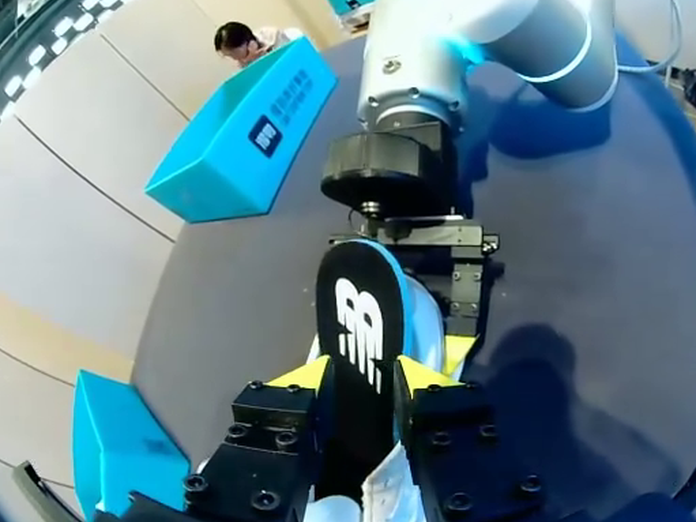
<question>what is distance of the surface at (470,400) to the camera</question>
<answer>7.7 cm</answer>
<question>Not the pixel distance, the real one: how far is the surface at (392,267) from the surface at (444,132)?</question>
<answer>11.5 cm</answer>
<question>Determine whether the surface at (392,267) or the surface at (444,132) is closer to the camera.</question>
<answer>The surface at (392,267)</answer>
<question>Next, the distance between the surface at (556,387) and the surface at (221,134).</question>
<answer>47.0 cm</answer>
<question>Is the surface at (153,156) farther from the camera than the surface at (191,158)?</question>
<answer>Yep</answer>
